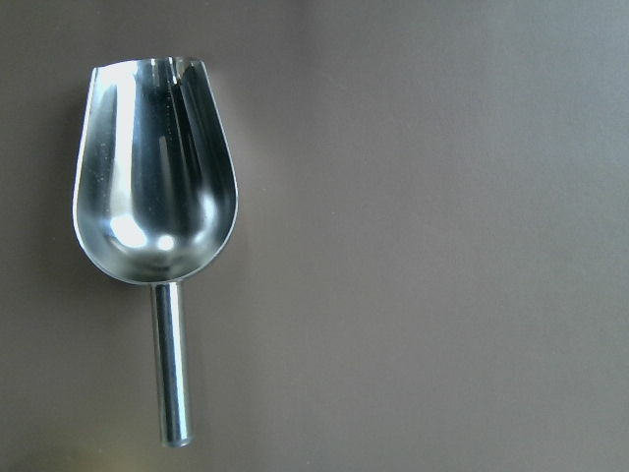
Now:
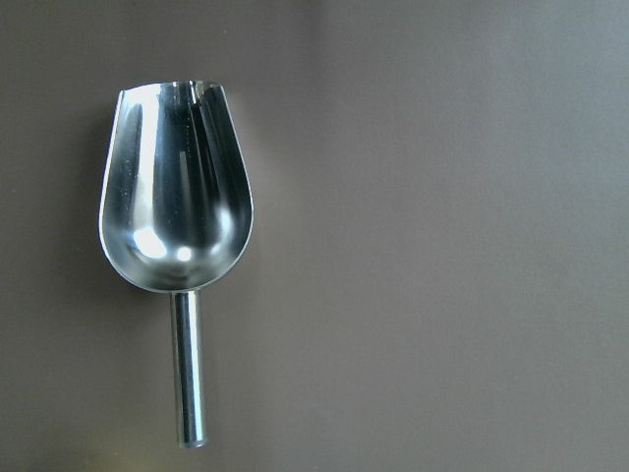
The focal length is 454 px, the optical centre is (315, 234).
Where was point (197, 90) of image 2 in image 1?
[177, 69]
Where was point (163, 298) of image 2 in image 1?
[144, 290]
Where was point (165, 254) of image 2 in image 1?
[145, 243]
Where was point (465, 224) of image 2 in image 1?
[464, 208]
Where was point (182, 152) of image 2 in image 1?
[162, 135]
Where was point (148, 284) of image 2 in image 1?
[127, 275]
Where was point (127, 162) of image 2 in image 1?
[103, 146]
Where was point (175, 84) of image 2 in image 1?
[153, 61]
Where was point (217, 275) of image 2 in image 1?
[200, 265]
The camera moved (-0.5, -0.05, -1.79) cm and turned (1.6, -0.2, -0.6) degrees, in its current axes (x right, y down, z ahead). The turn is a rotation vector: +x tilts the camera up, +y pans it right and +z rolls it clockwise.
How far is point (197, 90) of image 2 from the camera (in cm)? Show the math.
Same point in image 1: (177, 69)
Lens distortion: small
Corrected for the turn = (177, 69) rotated by (-1.6, 0.2, 0.6) degrees = (182, 82)
Parallax in x = 182 - 197 = -15 px
Pixels from centre = 182 - 315 = -133 px
Depth = (focal length × move right - pixels from centre × move ahead) / parallax = (454 × (-0.5) - (-133) × (-1.79)) / (-15) = (-227 - 238.07) / (-15) = -465.07 / (-15) = 31.0 cm
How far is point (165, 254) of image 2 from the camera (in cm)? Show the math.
Same point in image 1: (145, 243)
Lens distortion: small
Corrected for the turn = (145, 243) rotated by (-1.6, 0.2, 0.6) degrees = (147, 254)
Parallax in x = 147 - 165 = -18 px
Pixels from centre = 147 - 315 = -168 px
Depth = (focal length × move right - pixels from centre × move ahead) / parallax = (454 × (-0.5) - (-168) × (-1.79)) / (-18) = (-227 - 300.72) / (-18) = -527.72 / (-18) = 29.3 cm
